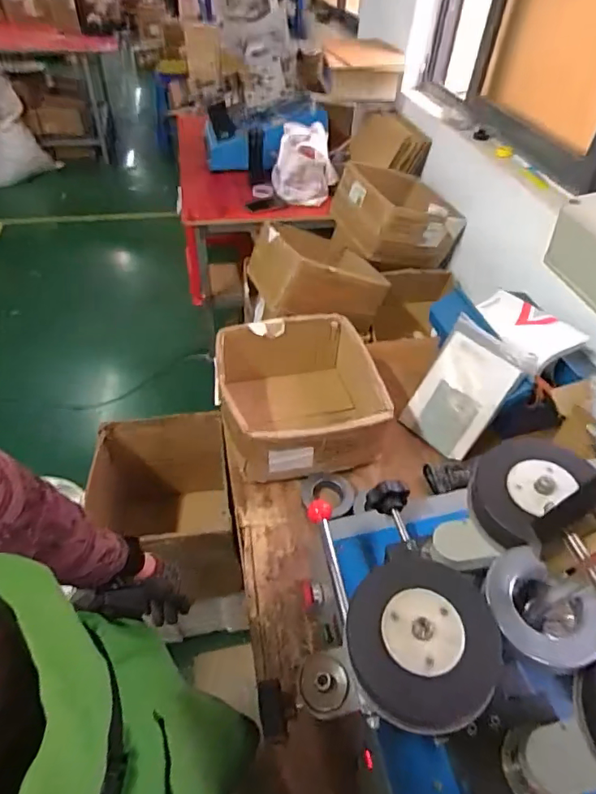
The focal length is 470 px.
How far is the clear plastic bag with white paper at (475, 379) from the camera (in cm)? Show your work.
Edges: (499, 340), (433, 449)
Physical span ≈ 28.6 cm
Apparent span = √((499 − 433)² + (449 − 340)²) = 127 px
Distance from the camera = focal length × physical span ÷ apparent span = 470 × 28.6 ÷ 127 = 105.8 cm
